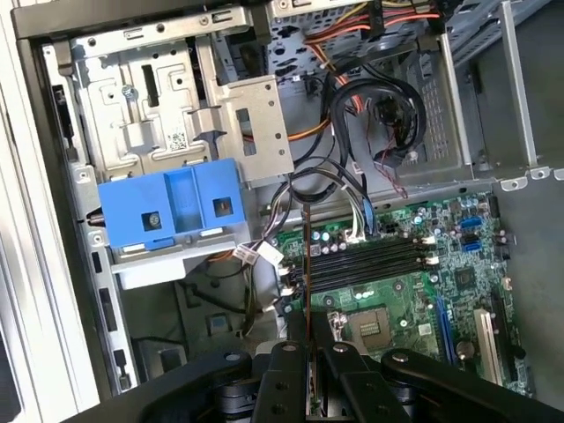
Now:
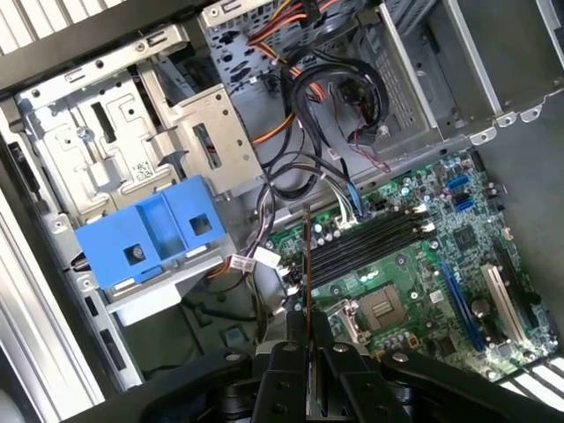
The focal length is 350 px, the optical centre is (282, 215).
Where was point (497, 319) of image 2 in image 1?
[478, 364]
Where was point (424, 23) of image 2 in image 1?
[472, 62]
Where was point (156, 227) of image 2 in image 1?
[178, 200]
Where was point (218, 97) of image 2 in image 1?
[267, 87]
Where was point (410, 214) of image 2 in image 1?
[417, 243]
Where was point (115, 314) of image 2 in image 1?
[117, 275]
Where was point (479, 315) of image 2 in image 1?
[462, 356]
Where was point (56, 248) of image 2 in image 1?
[76, 198]
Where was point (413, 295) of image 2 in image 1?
[403, 323]
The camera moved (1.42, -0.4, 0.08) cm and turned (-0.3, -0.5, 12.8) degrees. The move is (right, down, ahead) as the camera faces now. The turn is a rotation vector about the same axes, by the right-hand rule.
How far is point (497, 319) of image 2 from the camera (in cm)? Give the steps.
Match in image 1: (478, 364)
Lens distortion: small
Without the rotation = (478, 364) rotated by (0.3, 0.5, -12.8) degrees = (510, 315)
Parallax in x = 510 - 497 = 13 px
Pixels from centre = 510 - 282 = 228 px
Depth = (focal length × move right - pixels from centre × move ahead) / parallax = (350 × 1.42 - 228 × 0.08) / 13 = (497 - 18.24) / 13 = 478.76 / 13 = 36.8 cm
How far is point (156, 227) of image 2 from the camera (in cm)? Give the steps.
Match in image 1: (178, 200)
Lens distortion: small
Without the rotation = (178, 200) rotated by (0.3, 0.5, -12.8) degrees = (180, 221)
Parallax in x = 180 - 156 = 24 px
Pixels from centre = 180 - 282 = -102 px
Depth = (focal length × move right - pixels from centre × move ahead) / parallax = (350 × 1.42 - (-102) × 0.08) / 24 = (497 - (-8.16)) / 24 = 505.16 / 24 = 21.0 cm
